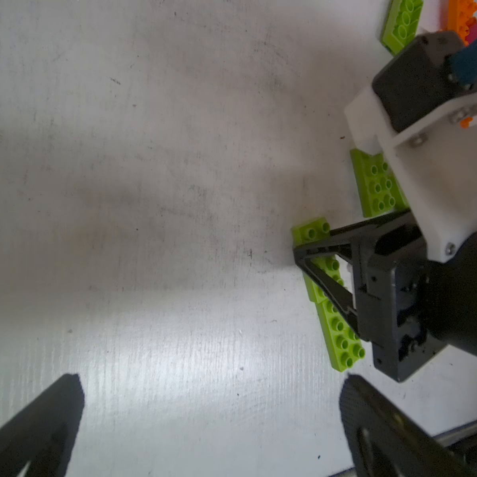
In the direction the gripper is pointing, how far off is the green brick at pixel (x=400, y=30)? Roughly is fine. 0.27m
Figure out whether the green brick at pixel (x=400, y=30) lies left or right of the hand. right
